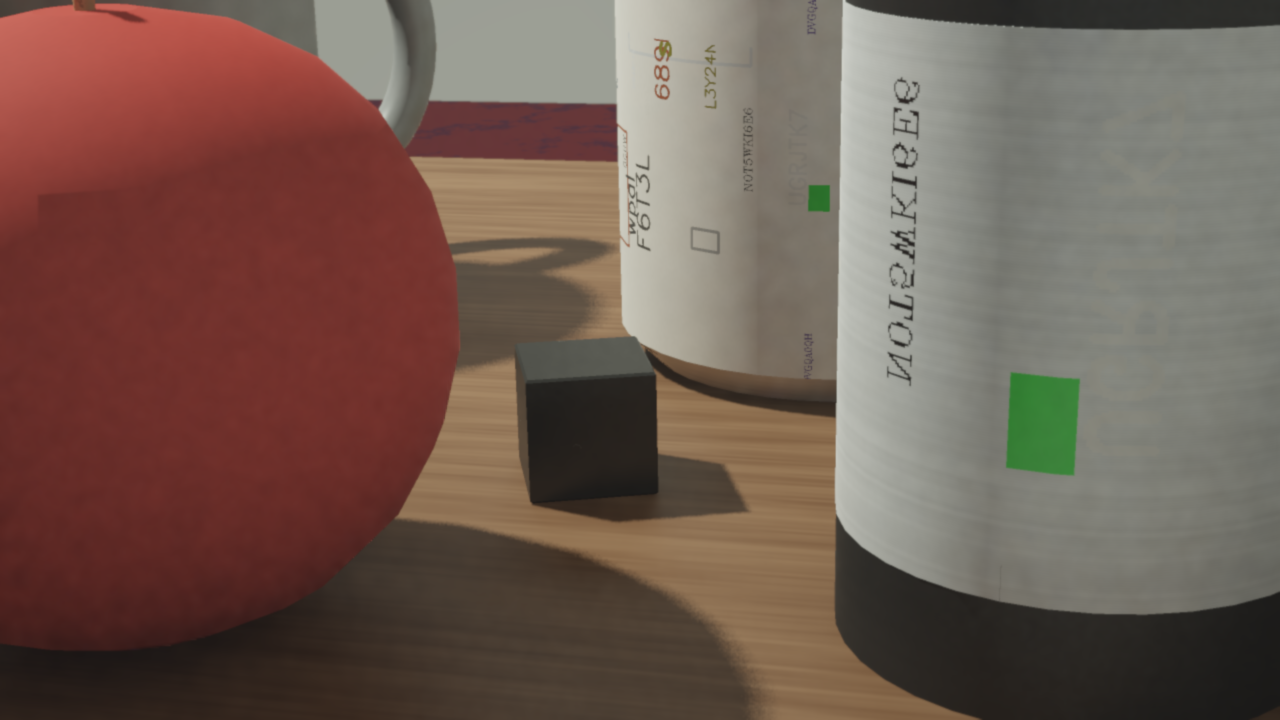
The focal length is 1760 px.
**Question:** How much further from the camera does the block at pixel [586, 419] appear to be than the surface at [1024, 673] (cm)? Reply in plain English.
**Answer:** It's 6.4 centimeters farther away.

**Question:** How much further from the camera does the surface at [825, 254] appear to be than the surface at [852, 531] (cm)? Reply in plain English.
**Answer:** It's 7.9 centimeters farther away.

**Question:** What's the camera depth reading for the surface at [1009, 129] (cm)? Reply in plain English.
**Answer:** 17.7 centimeters.

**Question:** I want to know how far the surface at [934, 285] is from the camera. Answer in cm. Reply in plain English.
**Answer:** I'd estimate 18.7 centimeters.

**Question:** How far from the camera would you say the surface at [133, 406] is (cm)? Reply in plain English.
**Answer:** Somewhere near 18.0 centimeters.

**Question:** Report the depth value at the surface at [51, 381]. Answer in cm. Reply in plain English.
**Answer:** I'd estimate 17.7 centimeters.

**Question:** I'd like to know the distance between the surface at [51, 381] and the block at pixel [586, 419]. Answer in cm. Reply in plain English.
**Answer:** Straight line: 9.6 centimeters.

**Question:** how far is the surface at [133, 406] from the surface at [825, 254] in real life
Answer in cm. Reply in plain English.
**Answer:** ~13.8 centimeters

